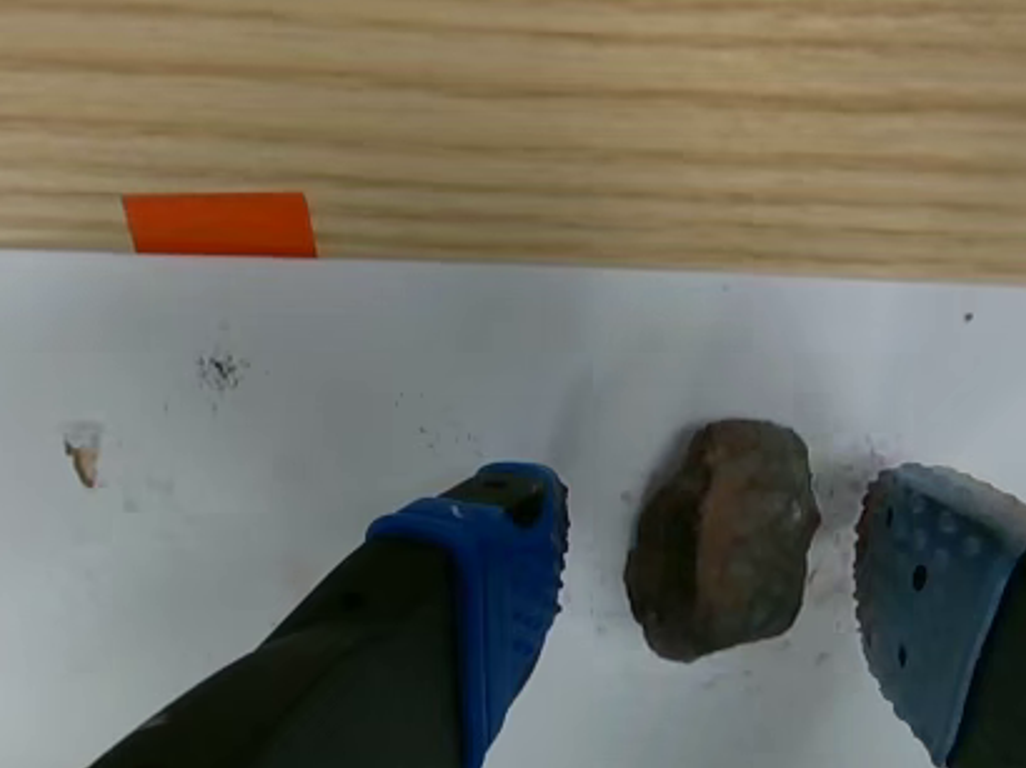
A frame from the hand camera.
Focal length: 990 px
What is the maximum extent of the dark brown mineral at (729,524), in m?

Estimated 0.030 m.

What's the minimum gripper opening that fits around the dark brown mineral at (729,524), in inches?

Around 0.8 in, I'd say.

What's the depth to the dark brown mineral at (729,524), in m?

Maybe 0.112 m.

